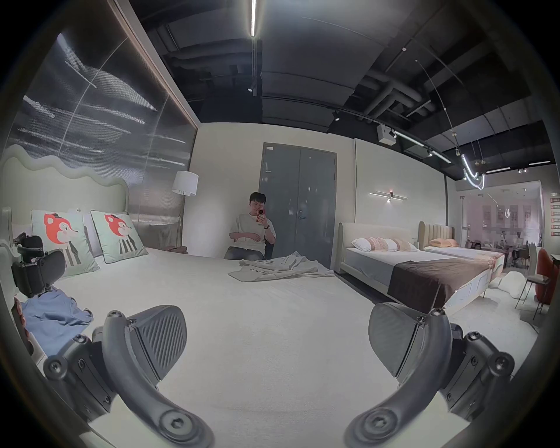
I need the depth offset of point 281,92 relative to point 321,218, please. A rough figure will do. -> -101 cm
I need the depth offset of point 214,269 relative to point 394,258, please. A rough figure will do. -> -75 cm
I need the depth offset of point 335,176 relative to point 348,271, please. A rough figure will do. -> 52 cm
